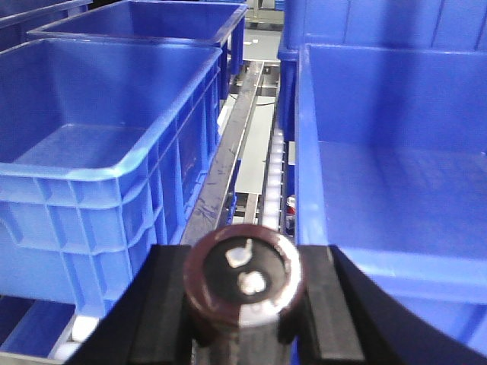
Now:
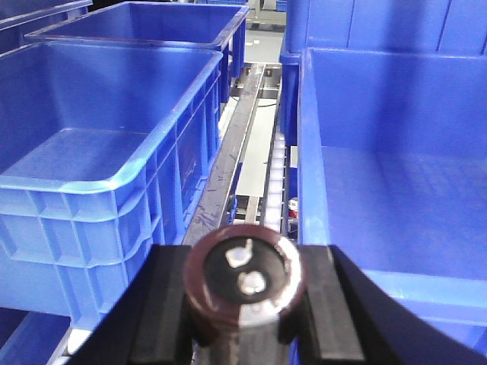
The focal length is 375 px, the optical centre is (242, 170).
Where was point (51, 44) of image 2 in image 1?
[52, 41]
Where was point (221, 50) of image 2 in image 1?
[220, 46]
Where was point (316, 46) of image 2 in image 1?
[313, 42]
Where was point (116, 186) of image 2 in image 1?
[120, 174]
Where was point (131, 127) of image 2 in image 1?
[131, 123]
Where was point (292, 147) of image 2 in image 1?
[290, 143]
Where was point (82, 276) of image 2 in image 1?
[87, 263]
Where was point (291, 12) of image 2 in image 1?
[288, 9]
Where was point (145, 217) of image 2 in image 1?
[148, 205]
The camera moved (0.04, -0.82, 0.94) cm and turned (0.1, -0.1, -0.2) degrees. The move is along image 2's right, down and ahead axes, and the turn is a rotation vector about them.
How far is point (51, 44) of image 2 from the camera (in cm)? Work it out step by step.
Same point in image 1: (52, 41)
Lens distortion: small
Corrected for the turn = (52, 41) rotated by (-0.1, 0.1, 0.2) degrees = (53, 41)
Disparity in y = 41 − 44 = -3 px, too small to triangulate
Depth ≈ 61.9 cm
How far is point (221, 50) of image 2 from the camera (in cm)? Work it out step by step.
Same point in image 1: (220, 46)
Lens distortion: small
Corrected for the turn = (220, 46) rotated by (-0.1, 0.1, 0.2) degrees = (221, 47)
Disparity in y = 47 − 50 = -3 px, too small to triangulate
Depth ≈ 59.0 cm
